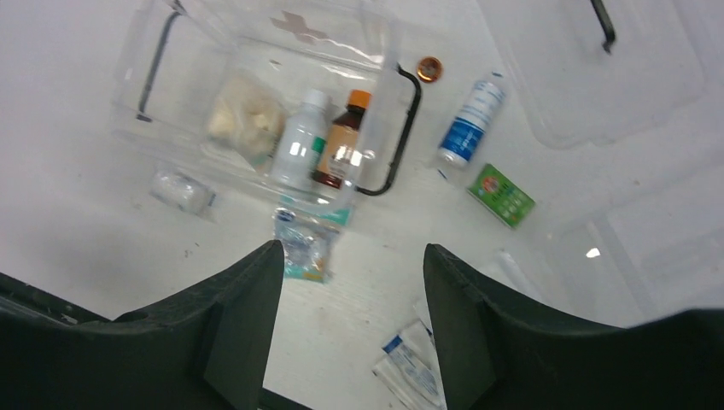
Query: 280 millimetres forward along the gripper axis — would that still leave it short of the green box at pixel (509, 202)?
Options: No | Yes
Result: No
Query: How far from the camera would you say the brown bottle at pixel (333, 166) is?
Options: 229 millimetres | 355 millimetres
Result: 355 millimetres
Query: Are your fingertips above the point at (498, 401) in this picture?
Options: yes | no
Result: yes
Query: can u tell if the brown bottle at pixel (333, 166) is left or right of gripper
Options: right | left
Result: left
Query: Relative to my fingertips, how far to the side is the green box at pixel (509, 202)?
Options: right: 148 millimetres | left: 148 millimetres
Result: right: 148 millimetres
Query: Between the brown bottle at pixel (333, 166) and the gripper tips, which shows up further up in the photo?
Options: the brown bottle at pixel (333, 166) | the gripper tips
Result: the brown bottle at pixel (333, 166)
